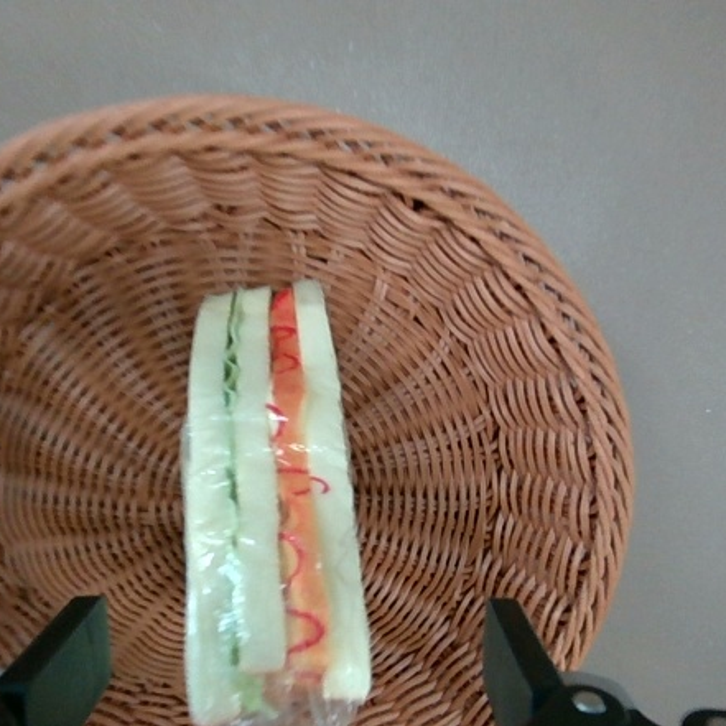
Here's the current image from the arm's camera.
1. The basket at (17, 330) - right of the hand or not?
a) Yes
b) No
b
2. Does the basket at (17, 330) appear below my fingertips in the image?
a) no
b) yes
a
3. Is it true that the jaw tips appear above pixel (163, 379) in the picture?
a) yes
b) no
b
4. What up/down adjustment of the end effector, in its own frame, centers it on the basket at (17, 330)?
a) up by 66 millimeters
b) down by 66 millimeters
a
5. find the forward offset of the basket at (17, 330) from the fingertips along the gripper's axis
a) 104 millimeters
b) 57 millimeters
a
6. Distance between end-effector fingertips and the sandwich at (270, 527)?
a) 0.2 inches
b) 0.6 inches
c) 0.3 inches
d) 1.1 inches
d
